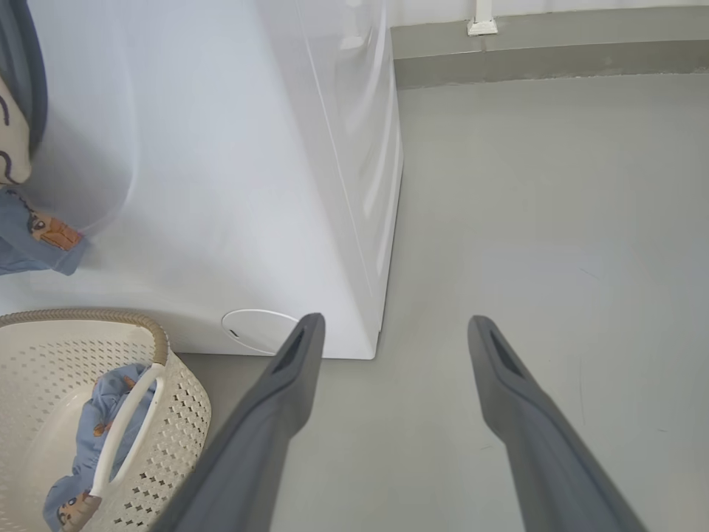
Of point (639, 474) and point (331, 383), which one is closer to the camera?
point (639, 474)

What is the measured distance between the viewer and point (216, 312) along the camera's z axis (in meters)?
0.38

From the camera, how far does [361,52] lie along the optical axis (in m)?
0.32

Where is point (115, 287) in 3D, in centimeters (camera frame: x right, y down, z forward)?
(-23.1, 2.1, 36.7)

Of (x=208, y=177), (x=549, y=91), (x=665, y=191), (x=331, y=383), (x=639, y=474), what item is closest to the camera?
(x=208, y=177)

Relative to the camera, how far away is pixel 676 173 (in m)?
0.50

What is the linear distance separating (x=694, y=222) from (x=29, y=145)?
70.7 centimetres

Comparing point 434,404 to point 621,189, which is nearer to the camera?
point 434,404

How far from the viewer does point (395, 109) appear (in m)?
0.52

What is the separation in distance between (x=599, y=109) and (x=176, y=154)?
28.79 inches

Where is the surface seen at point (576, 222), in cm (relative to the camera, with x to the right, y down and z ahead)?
(31.2, -6.2, 48.4)

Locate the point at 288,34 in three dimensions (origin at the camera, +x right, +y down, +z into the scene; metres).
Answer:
(-0.033, -0.116, 0.182)

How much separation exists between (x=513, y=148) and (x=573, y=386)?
42.1cm

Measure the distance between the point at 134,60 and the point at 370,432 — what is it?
0.35m

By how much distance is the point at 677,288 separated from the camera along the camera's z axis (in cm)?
38.9

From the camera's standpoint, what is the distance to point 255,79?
0.593 feet

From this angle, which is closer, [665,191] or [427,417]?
[427,417]

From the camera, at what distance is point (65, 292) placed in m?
0.39

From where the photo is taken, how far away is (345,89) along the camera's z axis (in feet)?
0.91

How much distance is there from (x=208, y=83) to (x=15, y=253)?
212 mm

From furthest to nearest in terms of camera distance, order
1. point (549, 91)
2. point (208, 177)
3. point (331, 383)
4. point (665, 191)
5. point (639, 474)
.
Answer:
point (549, 91), point (665, 191), point (331, 383), point (639, 474), point (208, 177)

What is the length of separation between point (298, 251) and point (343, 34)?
0.17m

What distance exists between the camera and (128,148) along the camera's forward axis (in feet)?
0.77
